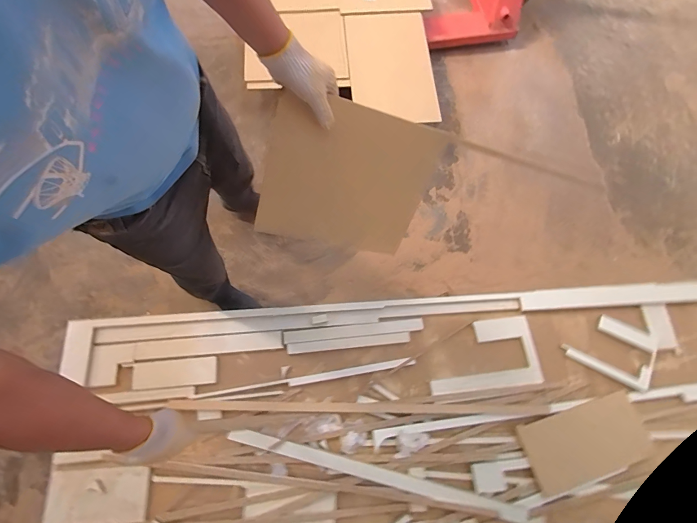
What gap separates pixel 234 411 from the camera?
105.1cm

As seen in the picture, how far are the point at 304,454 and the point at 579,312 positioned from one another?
3.373 ft

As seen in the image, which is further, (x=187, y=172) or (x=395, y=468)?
(x=395, y=468)

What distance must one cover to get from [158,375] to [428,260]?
41.28 inches

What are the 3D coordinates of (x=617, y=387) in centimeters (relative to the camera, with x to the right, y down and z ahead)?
(87.0, 40.8, 109.7)

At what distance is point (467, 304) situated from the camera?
118.6 cm

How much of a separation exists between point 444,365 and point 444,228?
23.09 inches

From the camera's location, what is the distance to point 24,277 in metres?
1.27

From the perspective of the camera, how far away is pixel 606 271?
1.35m

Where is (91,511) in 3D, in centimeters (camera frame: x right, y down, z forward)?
(-72.2, 70.2, 95.3)

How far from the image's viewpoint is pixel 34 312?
1.24 m

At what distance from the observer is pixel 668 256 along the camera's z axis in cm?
141.9

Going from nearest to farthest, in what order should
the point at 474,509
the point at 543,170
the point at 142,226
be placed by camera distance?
the point at 142,226
the point at 474,509
the point at 543,170

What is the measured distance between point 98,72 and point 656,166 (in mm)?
2024

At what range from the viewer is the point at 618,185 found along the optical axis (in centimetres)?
149.2

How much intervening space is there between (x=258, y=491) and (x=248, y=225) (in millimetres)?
937

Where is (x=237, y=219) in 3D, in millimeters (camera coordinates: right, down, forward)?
(-461, -175, 1414)

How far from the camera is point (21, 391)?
0.38m

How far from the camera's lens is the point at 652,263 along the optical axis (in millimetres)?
1425

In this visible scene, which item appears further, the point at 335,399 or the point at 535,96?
the point at 535,96

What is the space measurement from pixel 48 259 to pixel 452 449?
1599 millimetres

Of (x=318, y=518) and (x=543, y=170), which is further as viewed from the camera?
(x=543, y=170)

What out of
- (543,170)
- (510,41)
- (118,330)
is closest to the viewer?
(118,330)
